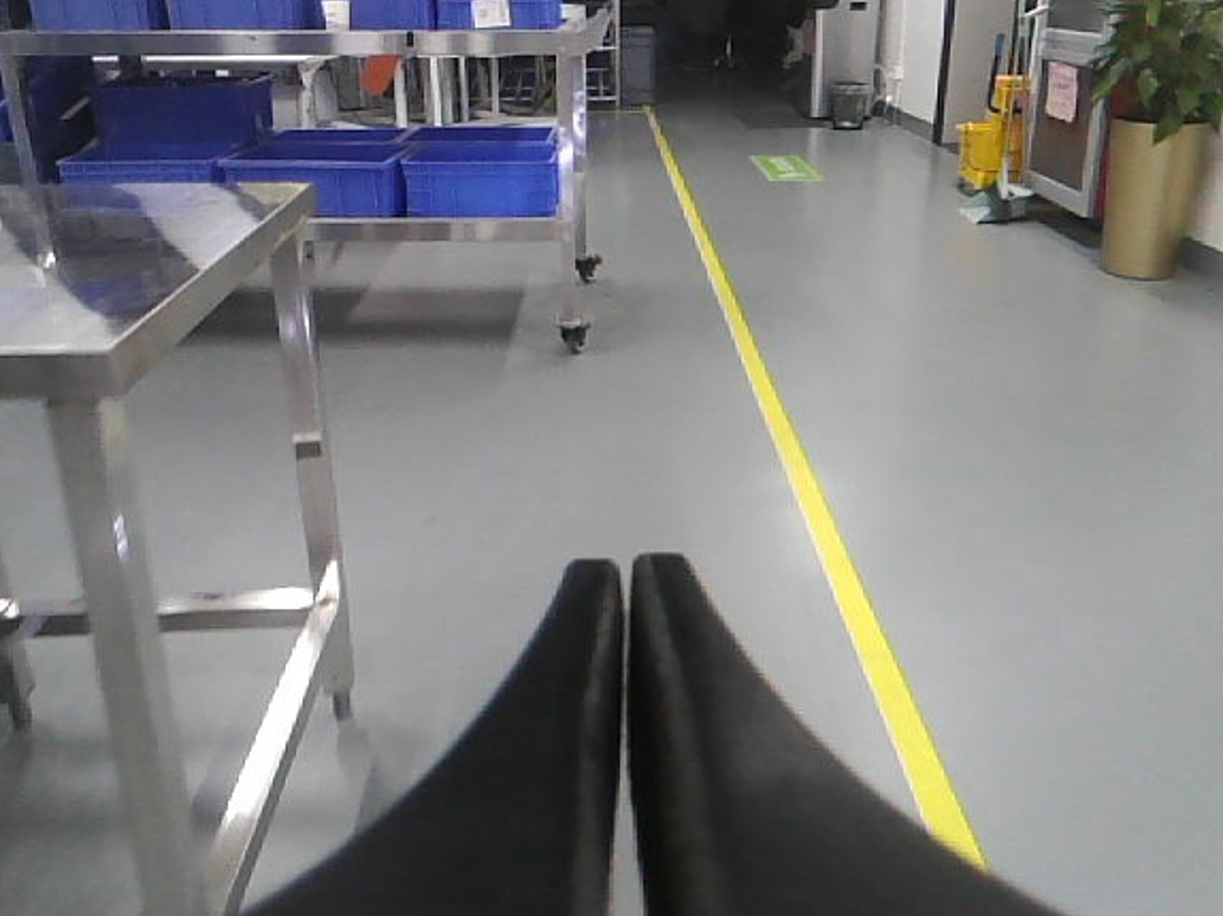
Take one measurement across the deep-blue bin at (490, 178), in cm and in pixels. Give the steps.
True size ≈ 40.4 cm
Endpoints: (405, 178), (557, 178)
Size in the image = 557 - 405 = 152 px
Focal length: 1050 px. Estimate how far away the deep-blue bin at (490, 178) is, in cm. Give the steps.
Depth = focal length · true size / size in the image = 1050 · 40.4 / 152 = 279.1 cm
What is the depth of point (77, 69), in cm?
312.3
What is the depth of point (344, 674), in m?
1.502
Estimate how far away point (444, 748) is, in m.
1.459
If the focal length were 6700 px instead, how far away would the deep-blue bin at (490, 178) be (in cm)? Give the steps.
Depth = focal length · true size / size in the image = 6700 · 40.4 / 152 = 1780.8 cm
